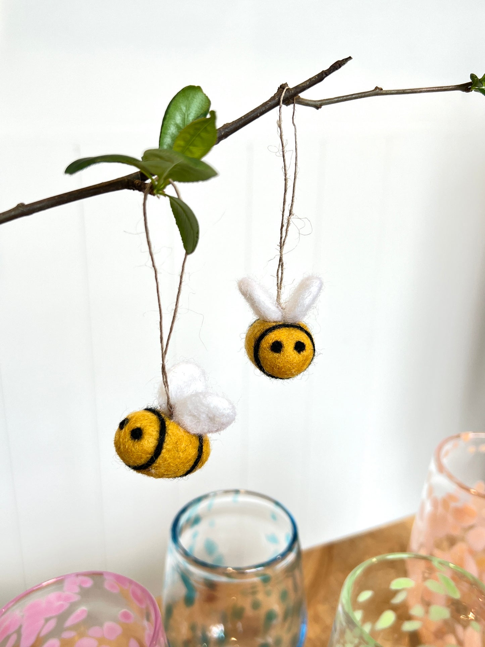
### How far is the felted wool bee ornament at (x=176, y=429) to point (x=302, y=204)?
0.240 metres

### Figure out whether the felted wool bee ornament at (x=176, y=429) or the green leaf at (x=106, y=158) is nearer the camera.
the green leaf

### Of the two, the glass rim at (x=232, y=568) and point (x=99, y=478), which one is farther back?
point (x=99, y=478)

### Calculate the distance from the glass rim at (x=232, y=568) to the green leaf at (x=106, y=158).
0.233 metres

